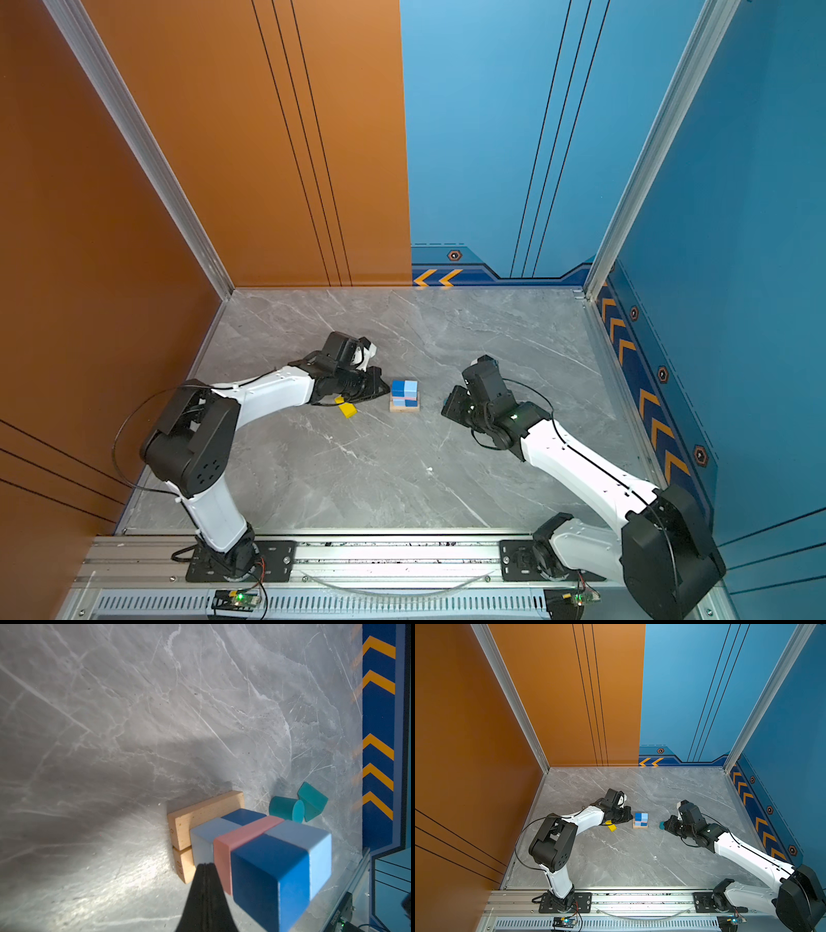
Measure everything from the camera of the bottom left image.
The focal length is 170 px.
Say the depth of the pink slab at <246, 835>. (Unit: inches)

About 4.4 inches.

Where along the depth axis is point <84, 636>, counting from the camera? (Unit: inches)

About 4.0 inches.

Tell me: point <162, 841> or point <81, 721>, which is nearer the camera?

Point <81, 721>.

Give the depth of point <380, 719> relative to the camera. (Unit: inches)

About 19.0 inches.

